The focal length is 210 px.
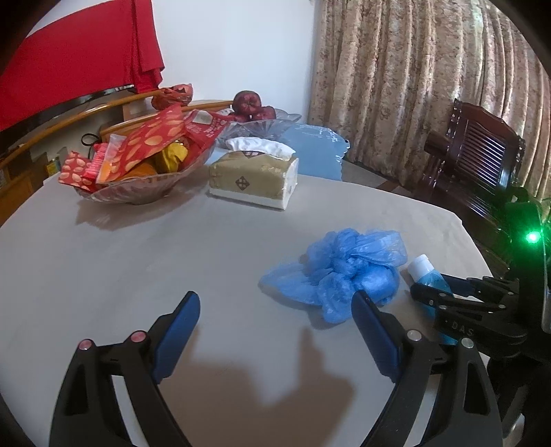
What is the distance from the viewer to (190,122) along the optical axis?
33.6 centimetres

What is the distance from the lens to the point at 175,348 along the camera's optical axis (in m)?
0.08

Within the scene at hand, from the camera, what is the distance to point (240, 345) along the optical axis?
0.15 metres

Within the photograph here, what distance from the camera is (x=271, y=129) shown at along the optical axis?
44.3 centimetres

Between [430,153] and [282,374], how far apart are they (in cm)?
120.4

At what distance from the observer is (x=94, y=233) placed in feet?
0.76

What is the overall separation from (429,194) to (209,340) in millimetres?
1220

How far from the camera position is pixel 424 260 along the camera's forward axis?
191mm

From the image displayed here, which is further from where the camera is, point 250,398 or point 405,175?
point 405,175

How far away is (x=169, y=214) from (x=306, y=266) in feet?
0.67

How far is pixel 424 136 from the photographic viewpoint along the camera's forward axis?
133.6cm

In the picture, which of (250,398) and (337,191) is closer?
(250,398)

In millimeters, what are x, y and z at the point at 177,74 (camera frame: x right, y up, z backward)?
(-713, 1155, -1074)

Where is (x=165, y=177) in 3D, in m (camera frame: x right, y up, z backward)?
(-0.140, 0.071, -0.235)

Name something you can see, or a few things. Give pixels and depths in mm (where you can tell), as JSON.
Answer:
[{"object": "wad", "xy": [344, 268], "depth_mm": 173}, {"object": "fruit bowl", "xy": [258, 120]}, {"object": "dark wooden chair", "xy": [475, 161]}, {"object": "tissue box", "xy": [253, 179], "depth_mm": 276}, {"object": "tube", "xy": [425, 271], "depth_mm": 184}]

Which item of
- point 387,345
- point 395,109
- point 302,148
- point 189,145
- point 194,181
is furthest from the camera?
point 395,109

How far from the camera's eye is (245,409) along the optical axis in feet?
0.35

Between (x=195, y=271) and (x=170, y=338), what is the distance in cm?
13.3
